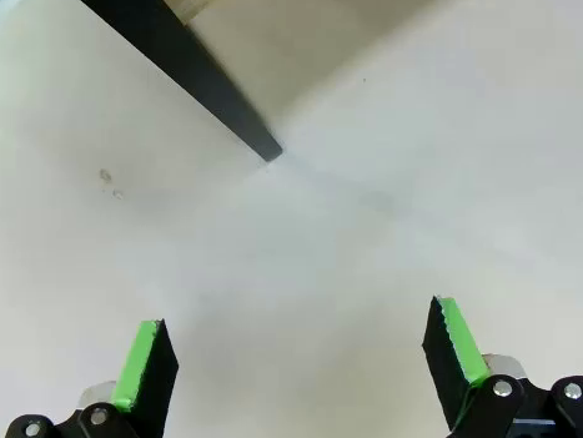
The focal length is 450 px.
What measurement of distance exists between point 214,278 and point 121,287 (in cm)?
5.6

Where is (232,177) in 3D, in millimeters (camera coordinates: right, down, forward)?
(-32, -22, 243)

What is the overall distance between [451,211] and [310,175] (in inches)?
3.07

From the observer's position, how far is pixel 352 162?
0.237 meters

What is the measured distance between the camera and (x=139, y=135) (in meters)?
0.250

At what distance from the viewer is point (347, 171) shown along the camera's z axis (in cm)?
23.7

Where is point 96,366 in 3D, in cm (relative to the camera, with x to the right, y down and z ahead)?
(-11.6, 9.0, 24.7)

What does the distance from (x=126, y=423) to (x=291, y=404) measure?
162mm

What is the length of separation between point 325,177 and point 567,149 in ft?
0.467

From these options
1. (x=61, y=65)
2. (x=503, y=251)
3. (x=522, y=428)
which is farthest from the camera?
(x=61, y=65)

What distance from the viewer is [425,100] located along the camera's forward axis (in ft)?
0.769

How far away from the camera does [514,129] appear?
22.9 centimetres

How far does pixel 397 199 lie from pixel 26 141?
0.764 feet

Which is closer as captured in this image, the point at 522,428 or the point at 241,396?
the point at 522,428

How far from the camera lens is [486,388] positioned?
92 mm

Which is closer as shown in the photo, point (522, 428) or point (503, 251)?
point (522, 428)

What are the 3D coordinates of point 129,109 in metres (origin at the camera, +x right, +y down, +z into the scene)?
(-0.096, -0.065, 0.251)

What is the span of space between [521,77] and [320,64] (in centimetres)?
11.7

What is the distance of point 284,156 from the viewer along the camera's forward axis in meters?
0.241

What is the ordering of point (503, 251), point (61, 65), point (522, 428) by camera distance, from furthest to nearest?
point (61, 65) > point (503, 251) > point (522, 428)

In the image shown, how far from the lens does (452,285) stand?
229 mm

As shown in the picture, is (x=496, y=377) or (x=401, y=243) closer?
(x=496, y=377)

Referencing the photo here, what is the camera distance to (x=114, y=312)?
0.247 meters
